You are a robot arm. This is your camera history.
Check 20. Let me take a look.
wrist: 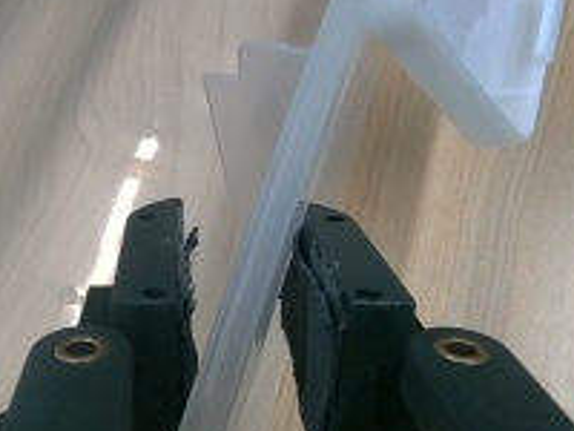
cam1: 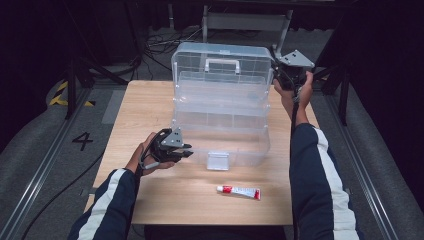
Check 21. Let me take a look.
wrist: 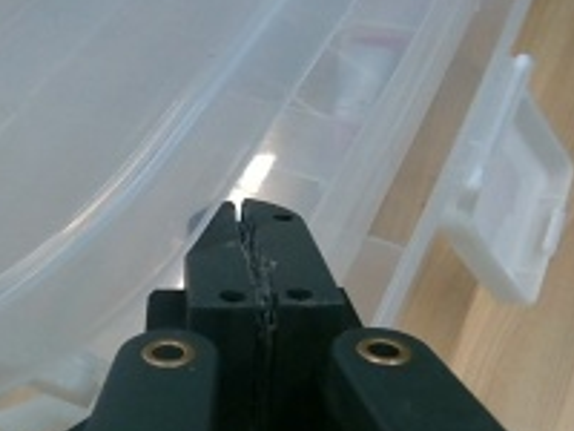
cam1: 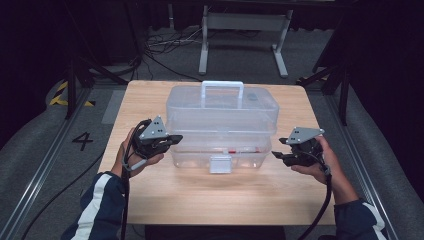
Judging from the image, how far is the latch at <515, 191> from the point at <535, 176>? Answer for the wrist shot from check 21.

About 13 mm.

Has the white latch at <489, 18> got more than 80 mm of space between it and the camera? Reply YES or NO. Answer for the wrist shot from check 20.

YES.

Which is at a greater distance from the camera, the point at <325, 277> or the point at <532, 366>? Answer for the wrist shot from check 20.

The point at <532, 366>.

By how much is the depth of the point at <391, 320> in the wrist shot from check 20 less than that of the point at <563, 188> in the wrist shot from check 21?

174 mm.

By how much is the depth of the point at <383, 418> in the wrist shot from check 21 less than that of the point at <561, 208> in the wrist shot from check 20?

131 mm.

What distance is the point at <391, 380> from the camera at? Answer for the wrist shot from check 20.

About 83 mm.

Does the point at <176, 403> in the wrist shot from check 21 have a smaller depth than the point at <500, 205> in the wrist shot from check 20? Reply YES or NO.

YES.

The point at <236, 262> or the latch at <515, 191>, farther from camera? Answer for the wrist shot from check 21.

The latch at <515, 191>.

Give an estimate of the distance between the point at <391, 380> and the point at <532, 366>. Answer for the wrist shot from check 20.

About 105 mm.

